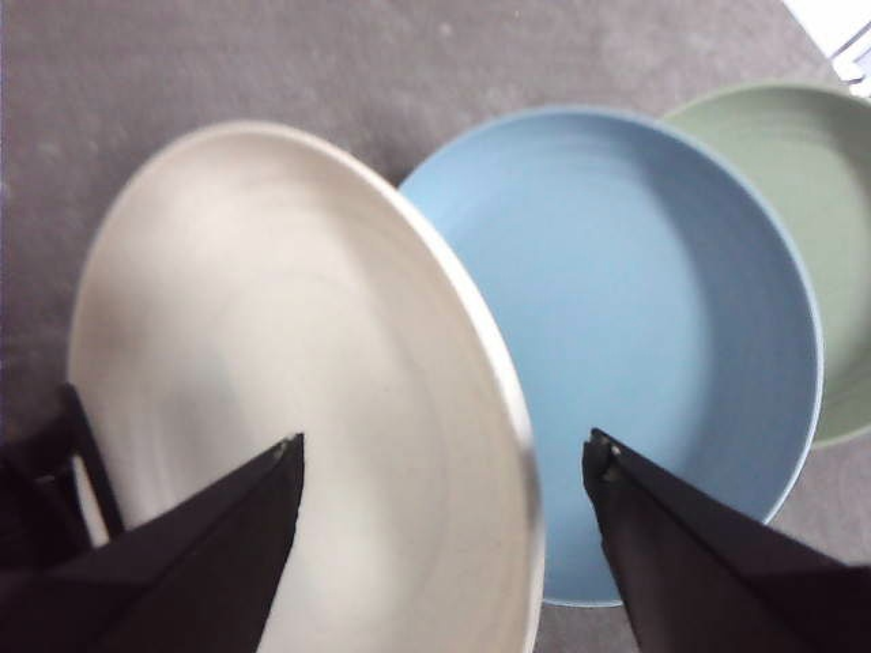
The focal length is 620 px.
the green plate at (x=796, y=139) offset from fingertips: 18.9 centimeters right, then 5.0 centimeters up, then 23.3 centimeters forward
